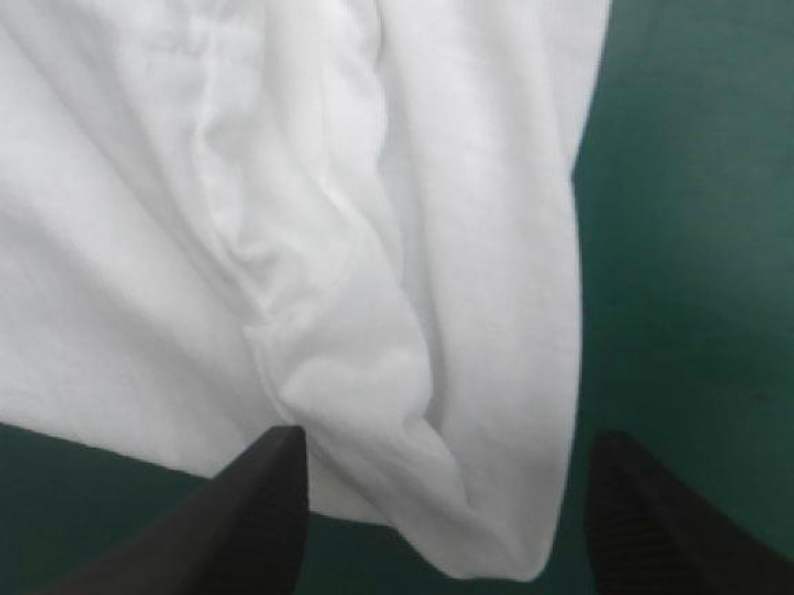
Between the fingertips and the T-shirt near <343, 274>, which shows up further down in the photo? the fingertips
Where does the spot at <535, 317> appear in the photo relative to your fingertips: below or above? above
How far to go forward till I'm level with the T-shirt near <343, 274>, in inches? approx. 0.7 in
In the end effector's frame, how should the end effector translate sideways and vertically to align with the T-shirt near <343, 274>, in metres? 0.019 m left, 0.032 m up
